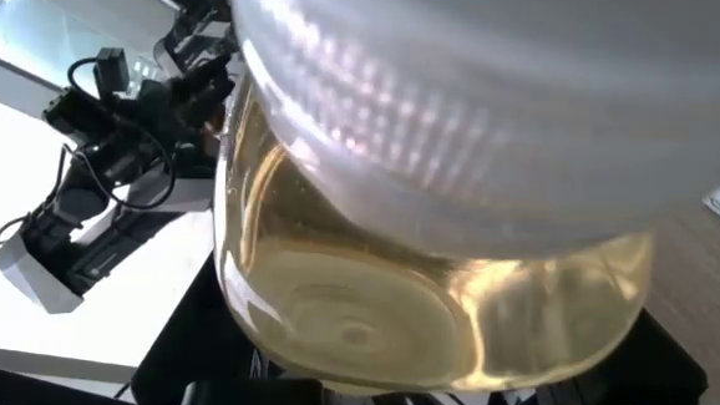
**What distance separates point (710,318) from the camera?**
34.1 centimeters

**For the log: distance between point (678,278) and point (696,327)?**
4.5 centimeters

**i need the depth for point (675,299)**
36.4 centimeters

